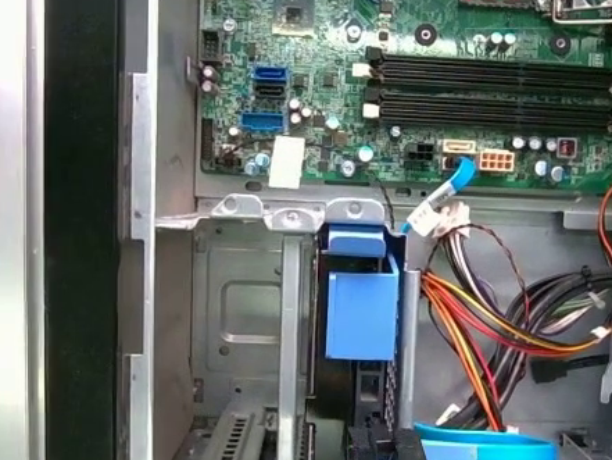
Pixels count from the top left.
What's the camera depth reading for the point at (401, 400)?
6.8 inches
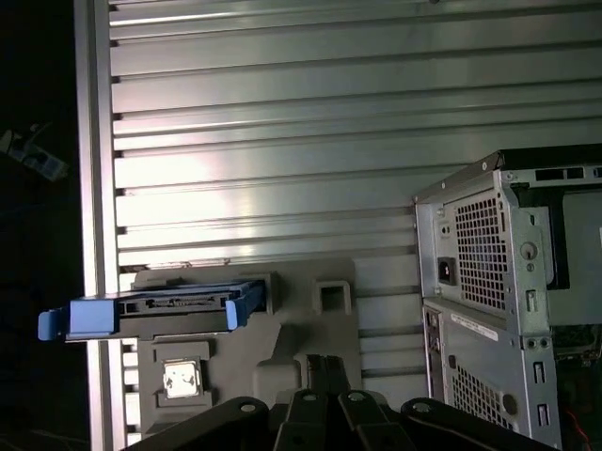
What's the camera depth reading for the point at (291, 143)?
15.0 inches
